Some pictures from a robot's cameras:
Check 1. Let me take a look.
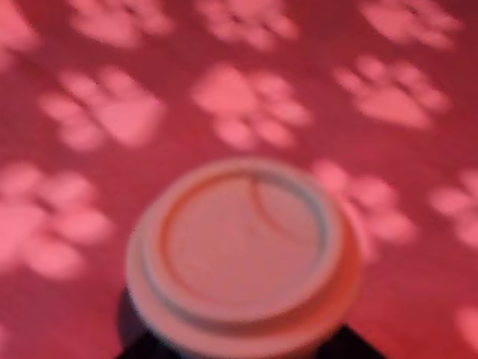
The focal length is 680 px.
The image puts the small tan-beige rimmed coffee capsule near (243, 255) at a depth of nine centimetres.
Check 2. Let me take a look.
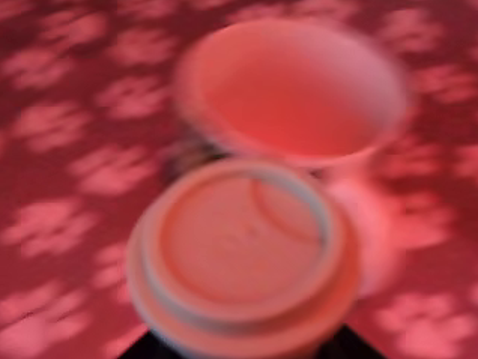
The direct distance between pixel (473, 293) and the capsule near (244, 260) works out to twenty-one centimetres.
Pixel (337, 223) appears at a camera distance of ten centimetres.
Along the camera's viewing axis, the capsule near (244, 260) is nine centimetres out.
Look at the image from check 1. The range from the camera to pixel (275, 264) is nine centimetres.
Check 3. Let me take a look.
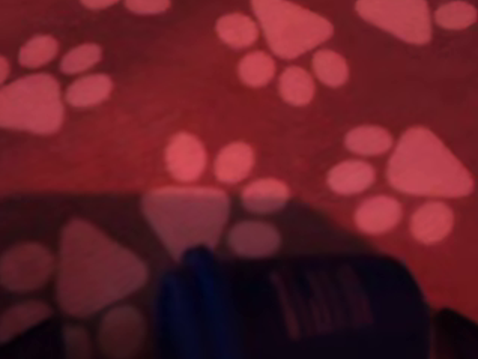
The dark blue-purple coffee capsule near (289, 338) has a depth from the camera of eleven centimetres.
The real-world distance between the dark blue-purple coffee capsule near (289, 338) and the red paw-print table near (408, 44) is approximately ten centimetres.
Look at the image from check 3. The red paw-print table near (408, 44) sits eighteen centimetres from the camera.
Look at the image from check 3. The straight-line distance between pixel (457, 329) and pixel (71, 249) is seven centimetres.
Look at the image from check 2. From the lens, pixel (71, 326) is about twenty-five centimetres away.
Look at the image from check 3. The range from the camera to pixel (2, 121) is fifteen centimetres.
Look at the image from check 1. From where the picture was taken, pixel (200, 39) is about twenty-one centimetres away.
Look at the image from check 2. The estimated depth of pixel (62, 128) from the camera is thirty-three centimetres.
